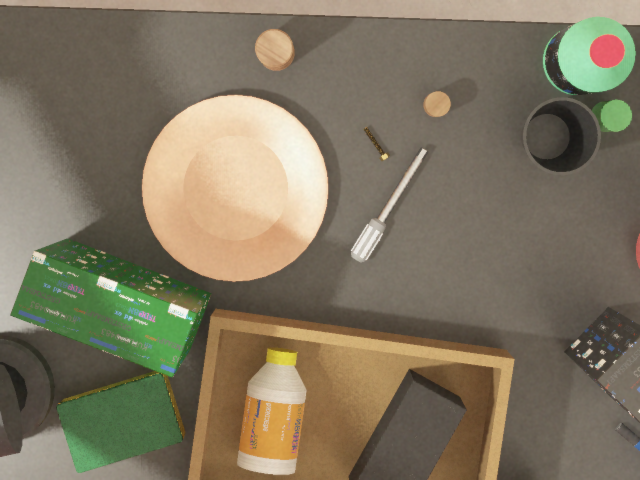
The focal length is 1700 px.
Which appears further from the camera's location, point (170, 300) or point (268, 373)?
point (268, 373)

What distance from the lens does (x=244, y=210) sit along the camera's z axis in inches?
67.83

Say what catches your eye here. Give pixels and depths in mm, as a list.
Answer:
- cylinder [612, 115]: 1658 mm
- plate [235, 188]: 1722 mm

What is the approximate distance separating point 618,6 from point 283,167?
878mm

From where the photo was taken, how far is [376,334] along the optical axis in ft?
5.590

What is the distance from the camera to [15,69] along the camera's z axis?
67.69 inches

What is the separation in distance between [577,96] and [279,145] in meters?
0.306

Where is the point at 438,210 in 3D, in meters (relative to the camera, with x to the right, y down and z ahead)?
(0.121, -0.030, 1.727)

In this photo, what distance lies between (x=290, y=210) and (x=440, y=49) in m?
0.223

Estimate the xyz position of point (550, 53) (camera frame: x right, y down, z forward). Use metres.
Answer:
(0.226, -0.183, 1.662)

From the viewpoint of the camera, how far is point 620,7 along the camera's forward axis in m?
2.420

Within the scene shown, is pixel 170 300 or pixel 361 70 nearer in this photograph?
pixel 170 300

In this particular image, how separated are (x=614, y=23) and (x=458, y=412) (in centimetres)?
40.1

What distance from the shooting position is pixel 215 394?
1735 millimetres

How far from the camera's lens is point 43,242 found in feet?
5.674

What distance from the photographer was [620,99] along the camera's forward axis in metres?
1.719

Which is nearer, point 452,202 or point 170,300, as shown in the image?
point 170,300

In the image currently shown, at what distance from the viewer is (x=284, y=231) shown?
171.9 cm
